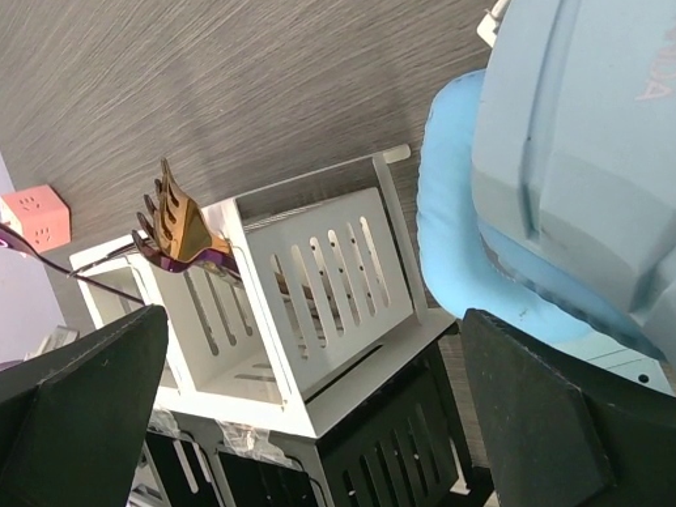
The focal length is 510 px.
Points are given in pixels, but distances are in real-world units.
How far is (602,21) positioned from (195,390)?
0.244m

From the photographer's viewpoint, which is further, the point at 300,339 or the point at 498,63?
the point at 300,339

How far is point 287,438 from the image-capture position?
23.0cm

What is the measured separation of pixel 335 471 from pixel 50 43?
532 mm

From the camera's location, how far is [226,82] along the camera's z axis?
0.372 metres

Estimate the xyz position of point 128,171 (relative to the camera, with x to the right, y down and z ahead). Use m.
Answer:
(-0.208, -0.081, 0.502)

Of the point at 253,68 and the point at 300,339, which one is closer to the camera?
the point at 300,339

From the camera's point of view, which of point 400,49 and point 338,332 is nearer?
point 338,332

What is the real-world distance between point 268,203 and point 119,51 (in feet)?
0.709

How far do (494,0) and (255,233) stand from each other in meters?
0.155

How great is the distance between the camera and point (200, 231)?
19.0 cm

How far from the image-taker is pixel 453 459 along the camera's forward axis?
308 mm

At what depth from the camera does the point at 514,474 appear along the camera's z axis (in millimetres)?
110

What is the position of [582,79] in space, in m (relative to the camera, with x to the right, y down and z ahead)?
(0.046, -0.033, 0.098)

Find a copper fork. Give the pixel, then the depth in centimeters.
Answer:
[182, 211], 17.6 centimeters

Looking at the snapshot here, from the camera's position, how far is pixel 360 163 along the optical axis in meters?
0.318

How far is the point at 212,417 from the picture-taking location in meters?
0.267

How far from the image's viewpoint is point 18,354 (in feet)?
2.395
